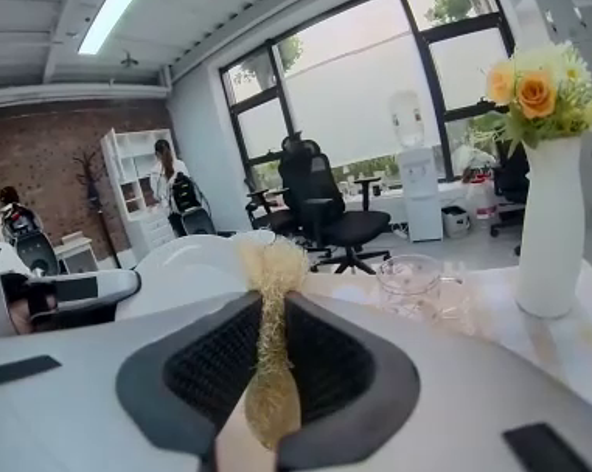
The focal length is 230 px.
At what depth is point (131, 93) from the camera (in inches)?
95.24

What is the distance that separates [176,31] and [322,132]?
225.0cm

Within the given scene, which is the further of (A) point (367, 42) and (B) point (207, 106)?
(B) point (207, 106)

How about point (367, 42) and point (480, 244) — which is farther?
point (367, 42)

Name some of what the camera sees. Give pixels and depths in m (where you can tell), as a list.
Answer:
- scrubber [271,343]: 0.117 m
- plate [195,264]

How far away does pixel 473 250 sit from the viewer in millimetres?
1650

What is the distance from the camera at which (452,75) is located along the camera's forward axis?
1718 mm

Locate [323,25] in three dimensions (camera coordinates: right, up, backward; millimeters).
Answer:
(382, 2383, -2008)

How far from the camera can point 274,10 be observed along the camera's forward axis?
1.79 metres

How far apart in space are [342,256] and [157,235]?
225.8 cm

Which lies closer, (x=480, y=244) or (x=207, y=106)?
(x=480, y=244)

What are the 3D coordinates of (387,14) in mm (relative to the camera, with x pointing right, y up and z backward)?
(1038, 2221, -1682)

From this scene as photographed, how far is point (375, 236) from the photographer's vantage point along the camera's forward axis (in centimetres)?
154.1

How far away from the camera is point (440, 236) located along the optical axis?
191.3 cm

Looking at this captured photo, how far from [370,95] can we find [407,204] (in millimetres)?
1282

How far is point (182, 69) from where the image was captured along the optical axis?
2.62 m

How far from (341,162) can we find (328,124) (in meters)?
0.48

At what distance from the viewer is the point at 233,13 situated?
6.225 ft
